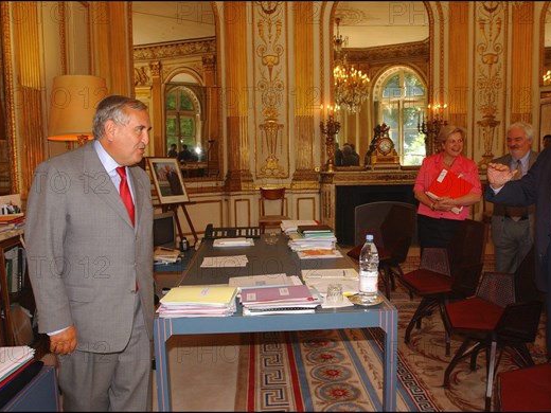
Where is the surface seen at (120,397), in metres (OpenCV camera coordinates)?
(-0.63, 0.78, 1.96)

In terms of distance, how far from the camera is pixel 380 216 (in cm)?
803

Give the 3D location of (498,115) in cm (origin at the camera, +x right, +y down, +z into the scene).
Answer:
(361, -147, 772)

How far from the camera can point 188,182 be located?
7547mm

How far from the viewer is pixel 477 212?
776cm

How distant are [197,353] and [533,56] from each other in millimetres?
6943

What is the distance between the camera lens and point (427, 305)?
148 inches

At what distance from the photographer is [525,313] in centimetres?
262

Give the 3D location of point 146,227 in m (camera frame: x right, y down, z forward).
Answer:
(-0.56, 0.09, 2.11)

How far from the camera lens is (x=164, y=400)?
1655mm

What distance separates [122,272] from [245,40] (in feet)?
21.0

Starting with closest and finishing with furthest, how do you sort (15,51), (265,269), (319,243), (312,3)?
(265,269)
(319,243)
(15,51)
(312,3)

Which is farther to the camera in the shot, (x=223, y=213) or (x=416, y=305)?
(x=223, y=213)

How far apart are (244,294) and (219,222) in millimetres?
5743

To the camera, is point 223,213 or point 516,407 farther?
point 223,213

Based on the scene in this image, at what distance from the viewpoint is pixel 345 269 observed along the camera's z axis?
2.65m

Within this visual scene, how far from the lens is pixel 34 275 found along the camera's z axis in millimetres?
1839

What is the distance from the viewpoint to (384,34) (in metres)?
7.96

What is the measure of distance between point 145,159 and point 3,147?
268 centimetres

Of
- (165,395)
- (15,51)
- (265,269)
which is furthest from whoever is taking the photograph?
(15,51)

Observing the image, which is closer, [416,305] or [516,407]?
[516,407]

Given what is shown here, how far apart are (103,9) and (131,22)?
556 millimetres

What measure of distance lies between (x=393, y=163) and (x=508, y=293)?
4.95 metres
